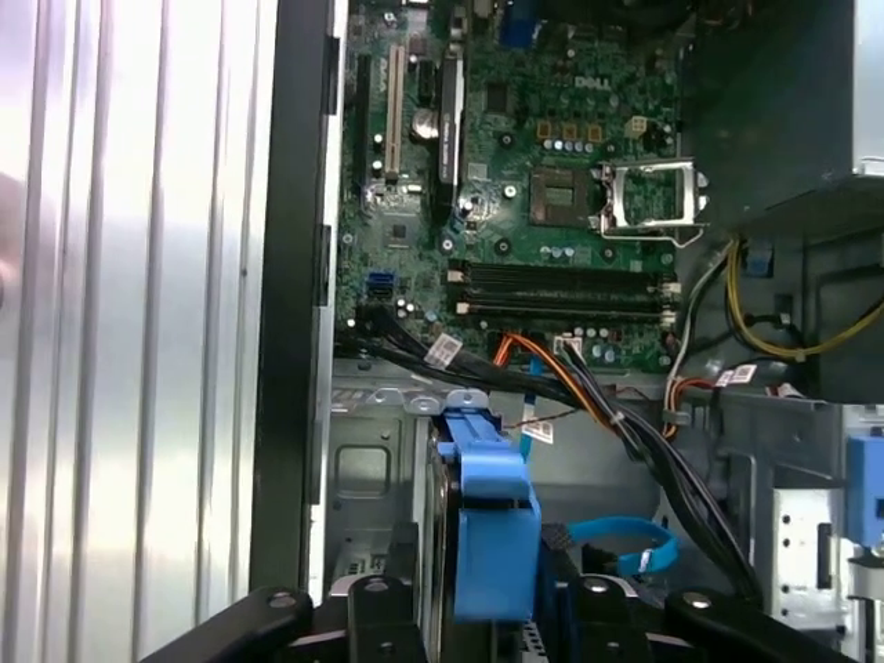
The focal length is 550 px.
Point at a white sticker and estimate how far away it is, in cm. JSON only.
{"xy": [444, 351], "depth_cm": 29.9}
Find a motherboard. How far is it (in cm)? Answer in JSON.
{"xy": [486, 111], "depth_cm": 37.7}
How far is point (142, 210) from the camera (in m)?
0.372
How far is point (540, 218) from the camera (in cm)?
37.7
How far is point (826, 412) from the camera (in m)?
0.250
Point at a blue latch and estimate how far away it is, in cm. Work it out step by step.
Position in the image: (499, 521)
Edges: (459, 518), (538, 510)
Apparent span = sqrt((538 - 459)^2 + (518 - 510)^2) = 79 px
Actual span ≈ 1.8 cm
Depth = focal length * actual span / apparent span = 550 * 1.8 / 79 = 12.5 cm
